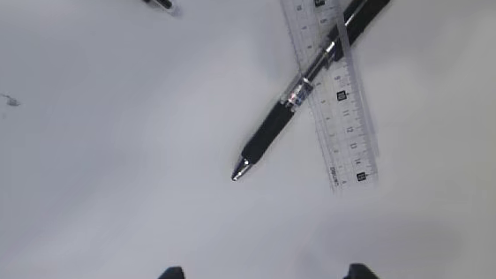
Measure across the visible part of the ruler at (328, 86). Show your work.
Actual span ≈ 2.7 cm
Edge pixels: (311, 91), (359, 78)
Span in the image = √((359 − 311)² + (91 − 78)²) = 50 px
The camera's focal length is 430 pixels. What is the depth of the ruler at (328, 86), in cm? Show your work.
Depth = focal length × actual span ÷ span in the image = 430 × 2.7 ÷ 50 = 23.2 cm
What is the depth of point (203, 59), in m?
0.234
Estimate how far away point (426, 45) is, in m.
0.252
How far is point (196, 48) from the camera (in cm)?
23.1
